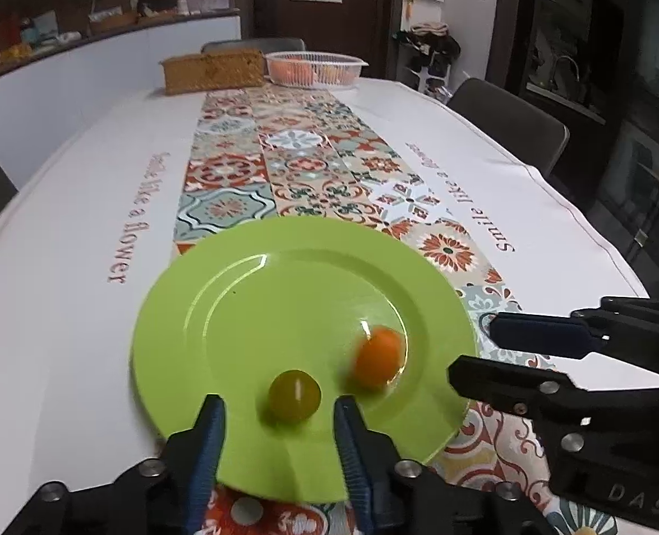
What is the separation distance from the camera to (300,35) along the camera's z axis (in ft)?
6.11

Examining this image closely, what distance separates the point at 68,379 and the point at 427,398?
233mm

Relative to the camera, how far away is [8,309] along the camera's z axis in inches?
8.20

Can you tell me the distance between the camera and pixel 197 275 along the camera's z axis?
0.23 metres

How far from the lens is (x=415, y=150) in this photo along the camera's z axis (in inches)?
20.05

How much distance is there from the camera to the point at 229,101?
0.66 m

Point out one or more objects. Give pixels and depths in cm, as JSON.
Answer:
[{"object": "lime green plate", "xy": [284, 295], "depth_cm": 24.2}, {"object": "small green-yellow tomato", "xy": [295, 396], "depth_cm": 16.4}, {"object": "wicker box", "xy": [212, 69], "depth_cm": 72.7}, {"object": "blurred orange", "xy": [376, 359], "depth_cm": 18.7}, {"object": "white basket", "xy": [314, 68], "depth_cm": 74.3}]

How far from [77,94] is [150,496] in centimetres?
195.3

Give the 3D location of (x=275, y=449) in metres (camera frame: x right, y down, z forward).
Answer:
(-0.025, 0.090, 0.153)

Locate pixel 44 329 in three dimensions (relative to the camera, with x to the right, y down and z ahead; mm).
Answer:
(-222, 41, 200)

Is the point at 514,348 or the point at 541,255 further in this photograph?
the point at 541,255

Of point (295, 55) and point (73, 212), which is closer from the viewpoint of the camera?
point (73, 212)

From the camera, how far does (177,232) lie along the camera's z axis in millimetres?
299

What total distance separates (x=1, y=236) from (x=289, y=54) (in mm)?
880

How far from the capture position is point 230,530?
5.01 inches

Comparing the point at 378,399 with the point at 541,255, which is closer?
the point at 378,399

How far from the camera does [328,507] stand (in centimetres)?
14.4

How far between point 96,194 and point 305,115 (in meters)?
0.39
